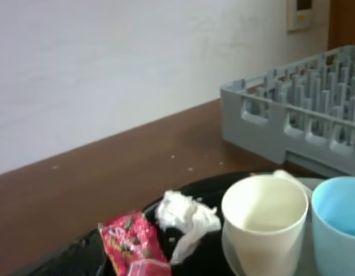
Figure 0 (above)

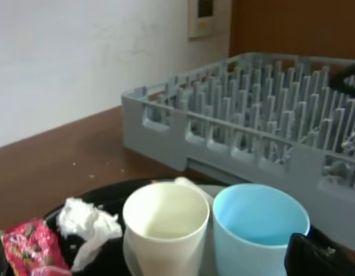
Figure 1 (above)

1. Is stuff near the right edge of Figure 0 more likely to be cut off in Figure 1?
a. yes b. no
b
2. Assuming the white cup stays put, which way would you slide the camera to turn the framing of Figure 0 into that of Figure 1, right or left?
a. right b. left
a
